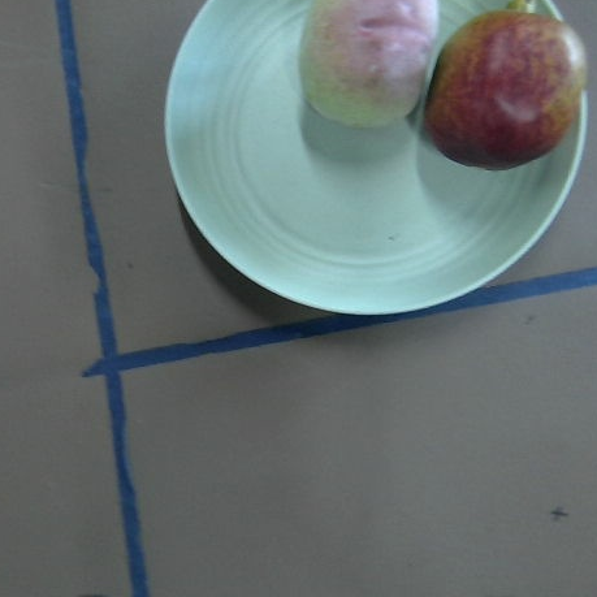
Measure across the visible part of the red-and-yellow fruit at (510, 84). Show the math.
True size ≈ 6.9 cm
Edge pixels: (436, 67), (581, 101)
Apparent size = √((581 − 436)² + (101 − 67)²) = 149 px
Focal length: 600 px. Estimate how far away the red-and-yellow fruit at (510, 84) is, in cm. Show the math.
Depth = focal length × true size ÷ apparent size = 600 × 6.9 ÷ 149 = 27.8 cm
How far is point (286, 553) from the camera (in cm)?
34.5
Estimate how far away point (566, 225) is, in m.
0.346
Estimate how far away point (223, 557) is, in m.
0.348
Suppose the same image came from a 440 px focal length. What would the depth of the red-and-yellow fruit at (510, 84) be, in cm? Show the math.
Depth = focal length × true size ÷ apparent size = 440 × 6.9 ÷ 149 = 20.4 cm
